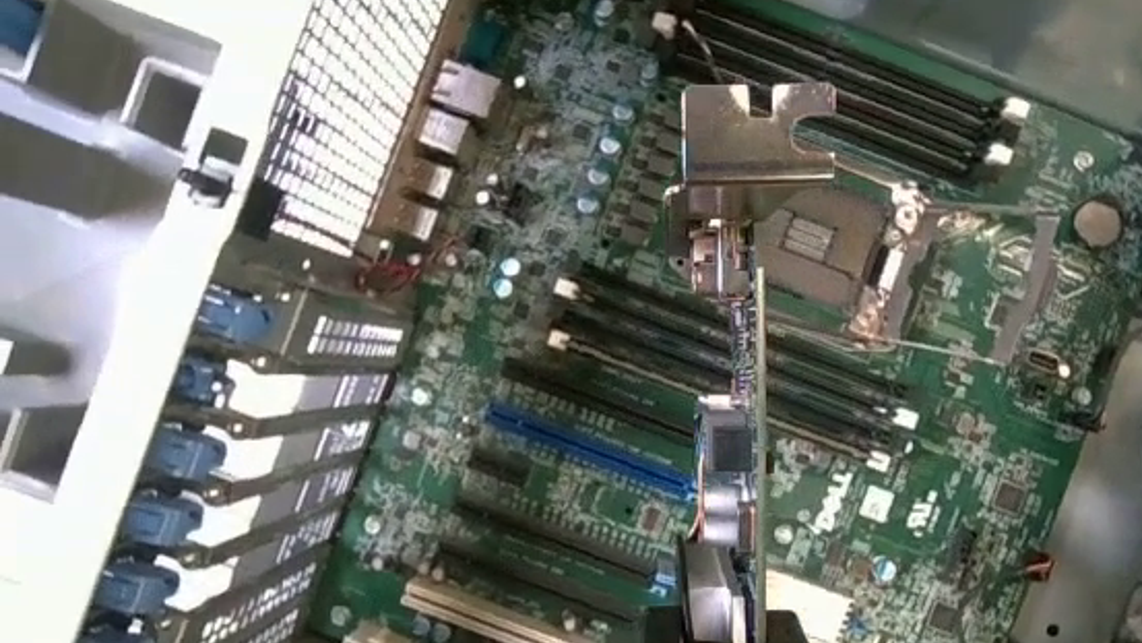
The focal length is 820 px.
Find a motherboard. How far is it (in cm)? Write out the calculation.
Location: (953, 286)
Endpoints: (423, 277), (1063, 491)
Apparent span = √((1063 − 423)² + (491 − 277)²) = 675 px
Physical span ≈ 28.7 cm
Depth = focal length × physical span ÷ apparent span = 820 × 28.7 ÷ 675 = 34.9 cm
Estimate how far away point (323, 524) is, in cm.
32.6
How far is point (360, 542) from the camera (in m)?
0.35
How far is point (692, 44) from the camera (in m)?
0.34
